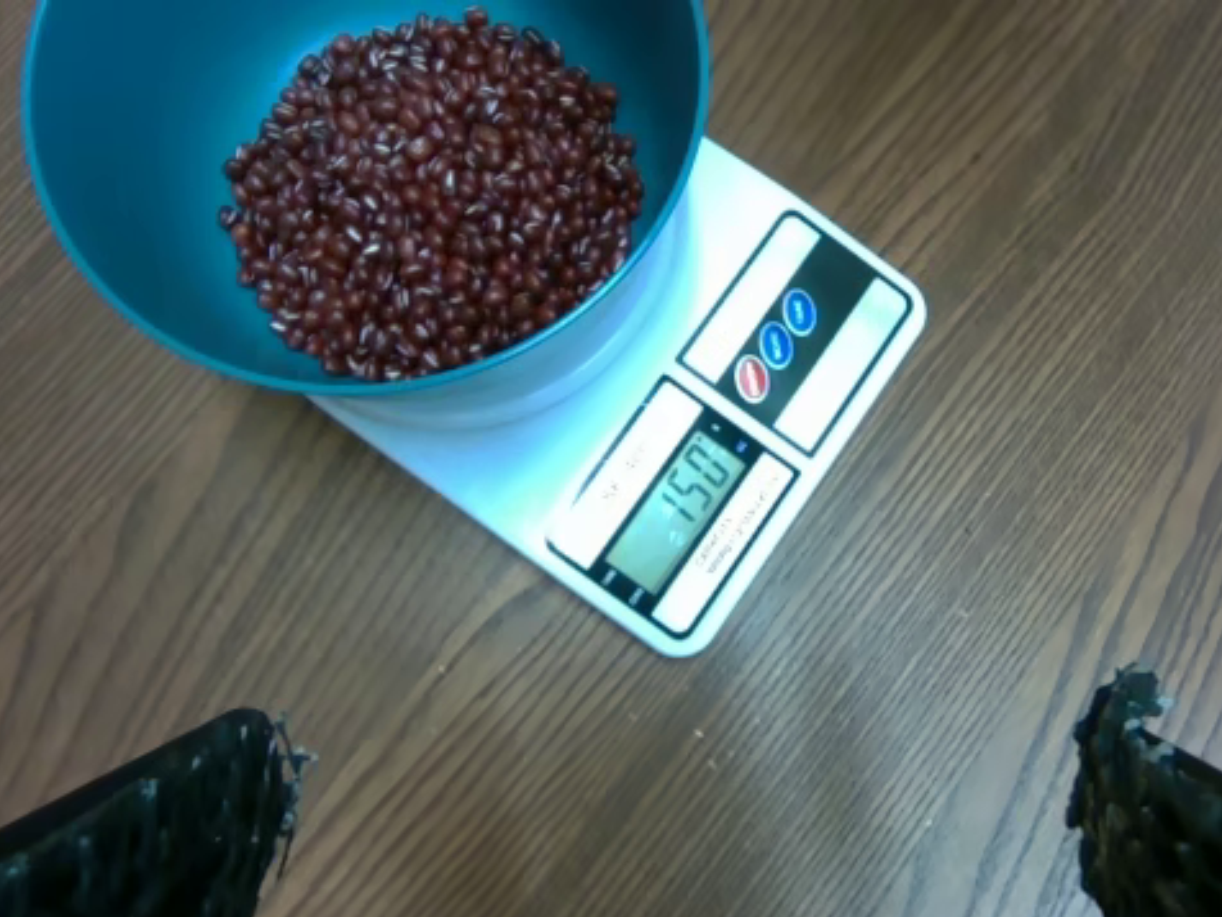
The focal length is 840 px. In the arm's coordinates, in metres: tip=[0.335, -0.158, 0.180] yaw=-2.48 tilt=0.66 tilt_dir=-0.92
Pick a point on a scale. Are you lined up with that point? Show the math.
Scale: at (640, 453)
Going straight down, the gripper lands at: (683, 680)
Error right in the image ≈ -0.015 m
Error up in the image ≈ 0.072 m
Image right, in the arm's axes = (cos(yaw), sin(yaw)) = (cos(-2.48), sin(-2.48)) = (-0.789, -0.614)
Image up, in the arm's axes = (-sin(yaw), cos(yaw)) = (0.614, -0.789)
Move = error right × image right + error up × image up = -0.015 × (-0.789, -0.614) + 0.072 × (0.614, -0.789) = (0.056, -0.048) m
Target = tip + move = (0.335, -0.158) + (0.056, -0.048) = (0.391, -0.206) m
Distance to move = √(0.056² + (-0.048)²) = 0.074 m
Lined up (within 0.02 m)? 0.074 ≥ 0.02, so no
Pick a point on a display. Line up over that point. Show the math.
Display: at (673, 515)
Going straight down, the gripper lands at: (683, 680)
Error right in the image ≈ -0.004 m
Error up in the image ≈ 0.052 m
Image right, in the arm's axes = (cos(yaw), sin(yaw)) = (cos(-2.48), sin(-2.48)) = (-0.789, -0.614)
Image up, in the arm's axes = (-sin(yaw), cos(yaw)) = (0.614, -0.789)
Move = error right × image right + error up × image up = -0.004 × (-0.789, -0.614) + 0.052 × (0.614, -0.789) = (0.035, -0.039) m
Target = tip + move = (0.335, -0.158) + (0.035, -0.039) = (0.370, -0.197) m
Distance to move = √(0.035² + (-0.039)²) = 0.052 m
Lined up before moving (within 0.02 m)? 0.052 ≥ 0.02, so no
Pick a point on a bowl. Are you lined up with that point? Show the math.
Bowl: at (155, 80)
Going straight down, the gripper lands at: (683, 680)
Error right in the image ≈ -0.149 m
Error up in the image ≈ 0.165 m
Image right, in the arm's axes = (cos(yaw), sin(yaw)) = (cos(-2.48), sin(-2.48)) = (-0.789, -0.614)
Image up, in the arm's axes = (-sin(yaw), cos(yaw)) = (0.614, -0.789)
Move = error right × image right + error up × image up = -0.149 × (-0.789, -0.614) + 0.165 × (0.614, -0.789) = (0.219, -0.039) m
Target = tip + move = (0.335, -0.158) + (0.219, -0.039) = (0.554, -0.197) m
Distance to move = √(0.219² + (-0.039)²) = 0.222 m
Lined up (within 0.02 m)? 0.222 ≥ 0.02, so no
